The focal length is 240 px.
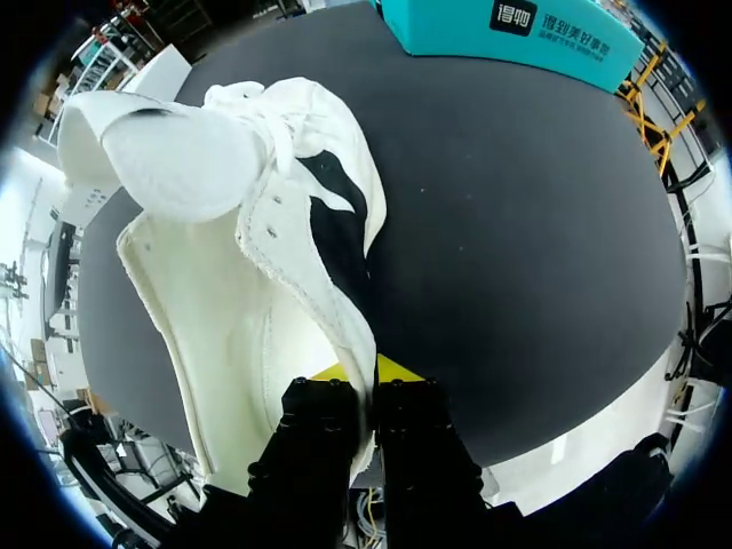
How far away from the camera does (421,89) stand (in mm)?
186

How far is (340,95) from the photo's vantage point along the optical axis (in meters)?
0.195

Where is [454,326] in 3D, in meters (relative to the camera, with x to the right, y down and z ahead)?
(0.058, 0.038, 0.152)

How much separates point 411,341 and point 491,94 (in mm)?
250

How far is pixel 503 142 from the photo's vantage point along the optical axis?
0.167 m

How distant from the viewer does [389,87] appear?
0.190m

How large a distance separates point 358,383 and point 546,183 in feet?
0.687

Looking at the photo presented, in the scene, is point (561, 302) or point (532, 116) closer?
point (561, 302)

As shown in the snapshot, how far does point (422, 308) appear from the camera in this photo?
0.157 metres

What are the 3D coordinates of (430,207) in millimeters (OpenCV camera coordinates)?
(45, -45, 167)

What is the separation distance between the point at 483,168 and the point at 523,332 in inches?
5.09

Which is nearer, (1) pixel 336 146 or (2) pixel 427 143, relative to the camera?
(1) pixel 336 146

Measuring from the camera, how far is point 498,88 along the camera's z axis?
0.582ft

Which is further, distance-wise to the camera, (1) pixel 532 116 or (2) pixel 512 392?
(1) pixel 532 116

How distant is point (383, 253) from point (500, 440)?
0.175 meters

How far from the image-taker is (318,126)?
0.412 ft

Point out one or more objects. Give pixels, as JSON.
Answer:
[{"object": "shoe", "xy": [230, 263]}]

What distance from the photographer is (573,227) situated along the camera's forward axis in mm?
149
